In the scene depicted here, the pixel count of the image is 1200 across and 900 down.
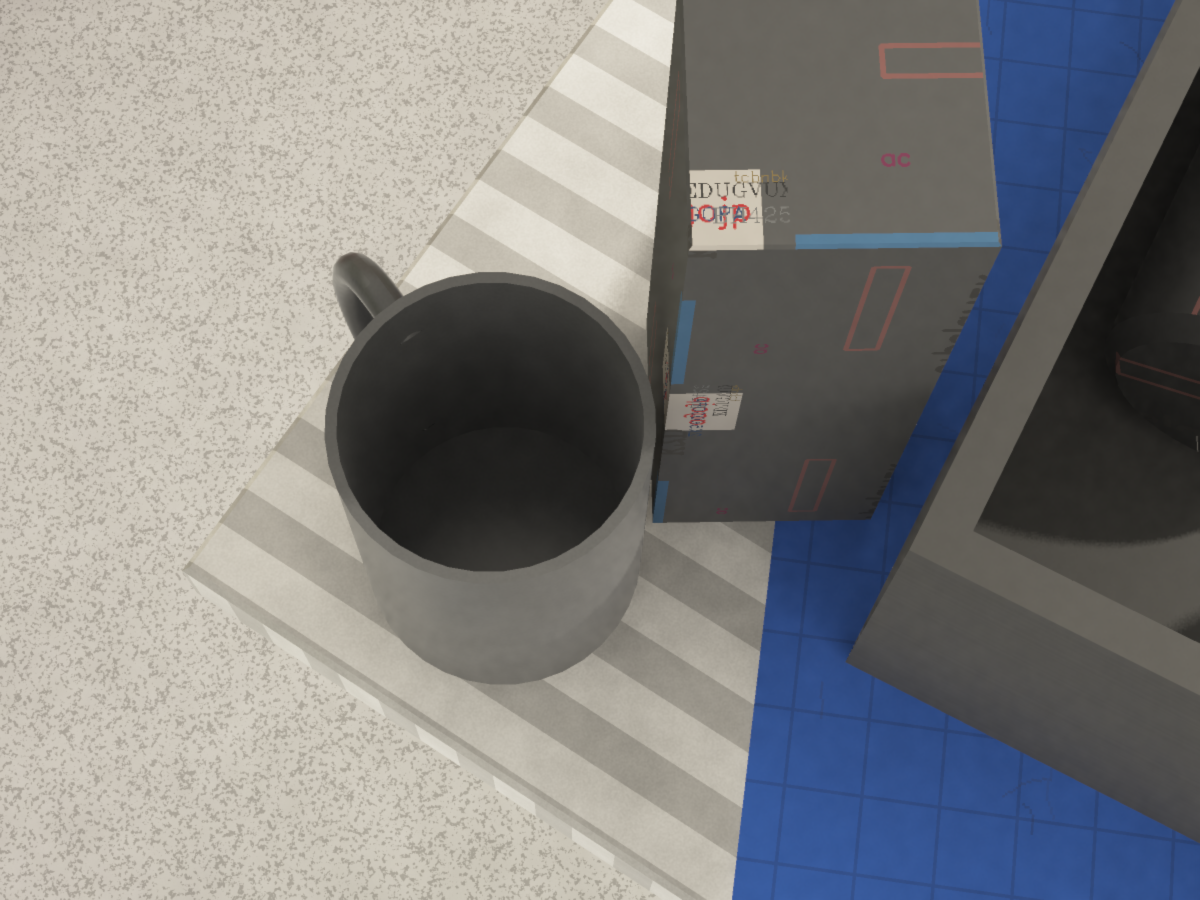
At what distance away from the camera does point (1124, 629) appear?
48.2 cm

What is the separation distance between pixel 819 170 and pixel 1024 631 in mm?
137

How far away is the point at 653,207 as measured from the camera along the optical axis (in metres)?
0.650

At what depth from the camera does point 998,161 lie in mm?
656

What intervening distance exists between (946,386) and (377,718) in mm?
821

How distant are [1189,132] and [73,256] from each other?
102.0 cm

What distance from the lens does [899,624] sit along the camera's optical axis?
543 mm

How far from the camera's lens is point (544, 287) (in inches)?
20.29

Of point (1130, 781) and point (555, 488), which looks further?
point (555, 488)

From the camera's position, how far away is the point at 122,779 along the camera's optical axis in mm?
1364

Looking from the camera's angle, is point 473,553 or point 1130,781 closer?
point 1130,781

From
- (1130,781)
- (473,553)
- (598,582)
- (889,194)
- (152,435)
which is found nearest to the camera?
(889,194)

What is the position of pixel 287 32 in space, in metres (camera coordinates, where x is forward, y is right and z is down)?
(1.556, -0.243, -0.325)

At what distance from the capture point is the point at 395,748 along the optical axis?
1.374 m

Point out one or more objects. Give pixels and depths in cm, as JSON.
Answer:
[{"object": "box", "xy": [811, 248], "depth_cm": 42.7}]

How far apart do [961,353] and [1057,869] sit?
0.162 m

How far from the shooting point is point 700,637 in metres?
0.603

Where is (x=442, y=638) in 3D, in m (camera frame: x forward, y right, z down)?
(0.555, -0.044, 0.052)
